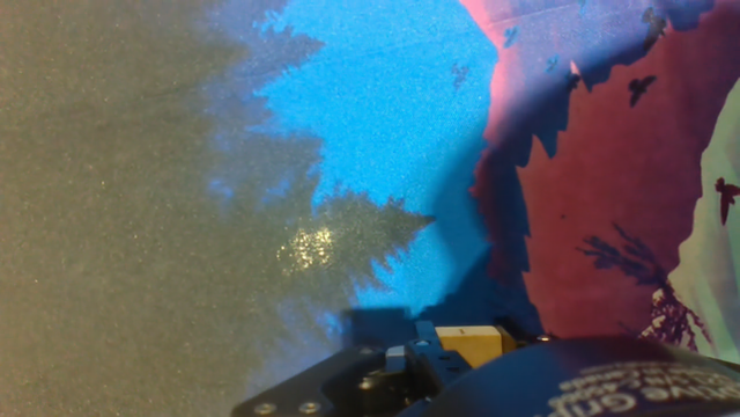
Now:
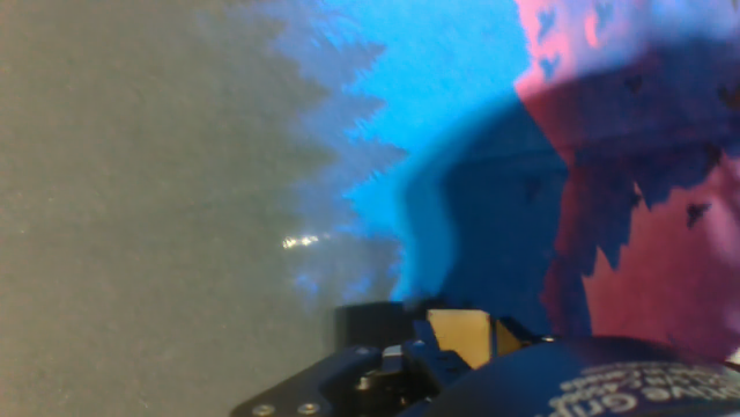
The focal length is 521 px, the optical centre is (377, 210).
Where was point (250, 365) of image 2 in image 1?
[168, 276]
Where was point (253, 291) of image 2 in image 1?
[167, 199]
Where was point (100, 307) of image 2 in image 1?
[10, 222]
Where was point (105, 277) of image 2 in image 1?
[13, 191]
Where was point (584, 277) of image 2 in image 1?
[520, 168]
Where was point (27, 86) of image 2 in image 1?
out of view
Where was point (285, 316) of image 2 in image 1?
[201, 224]
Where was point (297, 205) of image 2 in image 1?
[208, 106]
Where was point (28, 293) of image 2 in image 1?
out of view
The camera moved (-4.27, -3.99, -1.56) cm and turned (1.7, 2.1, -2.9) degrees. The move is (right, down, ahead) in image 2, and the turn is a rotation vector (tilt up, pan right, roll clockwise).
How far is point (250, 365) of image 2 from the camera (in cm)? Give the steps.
Match in image 1: (168, 276)
Lens distortion: small
Without the rotation = (168, 276) rotated by (-1.7, -2.1, 2.9) degrees = (141, 282)
Parallax in x = 141 - 250 = -109 px
Pixels from centre = 141 - 377 = -236 px
Depth = (focal length * move right - pixels from centre * move ahead) / parallax = (521 * (-4.27) - (-236) * (-1.56)) / (-109) = (-2224.67 - 368.16) / (-109) = -2592.83 / (-109) = 23.8 cm
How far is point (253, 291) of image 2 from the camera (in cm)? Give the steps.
Match in image 1: (167, 199)
Lens distortion: small
Without the rotation = (167, 199) rotated by (-1.7, -2.1, 2.9) degrees = (145, 203)
Parallax in x = 145 - 253 = -108 px
Pixels from centre = 145 - 377 = -232 px
Depth = (focal length * move right - pixels from centre * move ahead) / parallax = (521 * (-4.27) - (-232) * (-1.56)) / (-108) = (-2224.67 - 361.92) / (-108) = -2586.59 / (-108) = 23.9 cm
